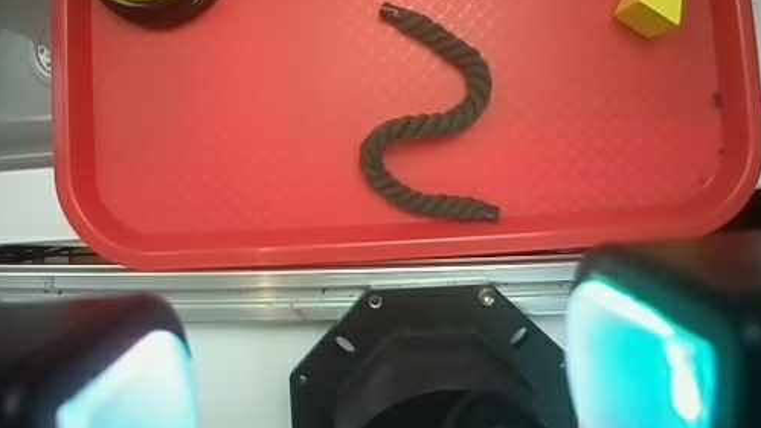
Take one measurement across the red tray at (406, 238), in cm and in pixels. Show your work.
True span ≈ 41.1 cm
Edge pixels: (52, 23), (749, 14)
Apparent span = √((749 - 52)² + (23 - 14)²) = 697 px
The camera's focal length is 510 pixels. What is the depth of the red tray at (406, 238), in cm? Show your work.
Distance from the camera = focal length · true span / apparent span = 510 · 41.1 / 697 = 30.1 cm
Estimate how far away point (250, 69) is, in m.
0.289
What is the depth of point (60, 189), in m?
0.274
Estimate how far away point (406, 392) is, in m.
0.198
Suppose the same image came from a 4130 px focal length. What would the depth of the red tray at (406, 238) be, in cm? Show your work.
Distance from the camera = focal length · true span / apparent span = 4130 · 41.1 / 697 = 243.5 cm
